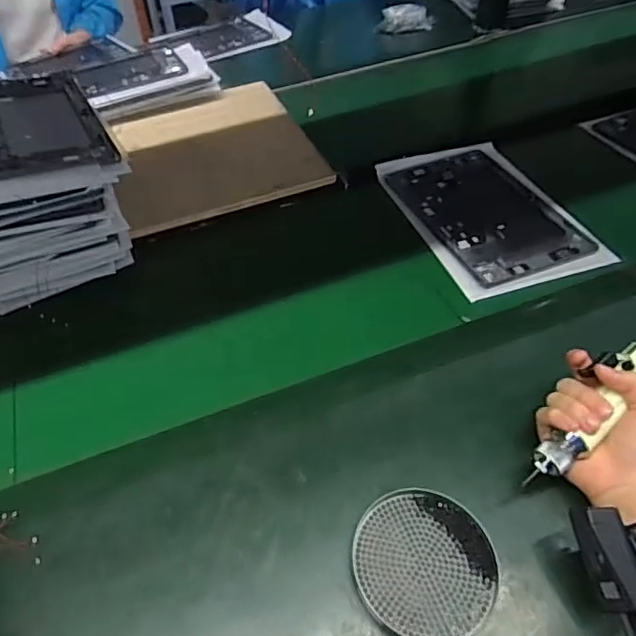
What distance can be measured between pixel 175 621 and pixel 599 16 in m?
1.387

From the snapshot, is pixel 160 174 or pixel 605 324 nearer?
pixel 605 324

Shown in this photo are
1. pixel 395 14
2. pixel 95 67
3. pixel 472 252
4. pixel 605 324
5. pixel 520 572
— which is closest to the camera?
pixel 520 572

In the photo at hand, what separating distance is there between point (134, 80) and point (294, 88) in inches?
11.56

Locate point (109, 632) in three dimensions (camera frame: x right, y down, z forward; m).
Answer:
(-0.165, 0.248, 0.422)

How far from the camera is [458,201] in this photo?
2.505 ft

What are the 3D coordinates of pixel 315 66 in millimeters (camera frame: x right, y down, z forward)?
(-7, -658, 1369)

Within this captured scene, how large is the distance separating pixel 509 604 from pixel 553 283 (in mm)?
350

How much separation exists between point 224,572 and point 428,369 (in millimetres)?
281

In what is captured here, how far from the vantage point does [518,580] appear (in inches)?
18.21

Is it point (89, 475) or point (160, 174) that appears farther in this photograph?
point (160, 174)

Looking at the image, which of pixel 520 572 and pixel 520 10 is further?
pixel 520 10

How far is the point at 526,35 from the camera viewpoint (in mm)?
1281

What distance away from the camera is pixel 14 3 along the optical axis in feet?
3.797

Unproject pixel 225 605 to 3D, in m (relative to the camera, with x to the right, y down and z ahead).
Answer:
(-0.077, 0.232, 0.440)

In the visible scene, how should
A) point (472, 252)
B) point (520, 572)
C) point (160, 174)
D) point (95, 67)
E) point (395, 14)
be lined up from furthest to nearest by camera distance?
point (395, 14), point (95, 67), point (160, 174), point (472, 252), point (520, 572)

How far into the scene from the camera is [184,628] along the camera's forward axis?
42.9cm

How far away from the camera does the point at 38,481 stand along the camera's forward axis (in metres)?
0.478

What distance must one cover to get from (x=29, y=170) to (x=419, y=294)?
1.511 ft

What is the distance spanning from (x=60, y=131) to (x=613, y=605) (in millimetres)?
693

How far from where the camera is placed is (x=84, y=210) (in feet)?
1.917

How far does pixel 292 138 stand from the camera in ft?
2.684

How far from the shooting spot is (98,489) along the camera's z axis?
481mm
